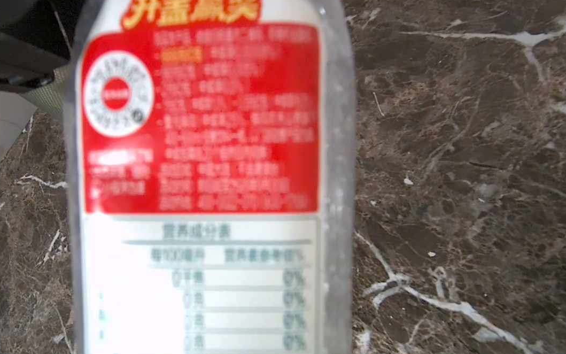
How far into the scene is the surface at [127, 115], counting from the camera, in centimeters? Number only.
5.8
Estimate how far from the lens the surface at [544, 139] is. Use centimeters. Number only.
30.0
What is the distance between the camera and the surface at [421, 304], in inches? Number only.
10.8
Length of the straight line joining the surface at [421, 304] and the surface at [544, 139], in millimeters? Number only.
145
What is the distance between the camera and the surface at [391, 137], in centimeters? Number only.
33.6
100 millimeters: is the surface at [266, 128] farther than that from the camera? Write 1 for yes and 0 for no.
0
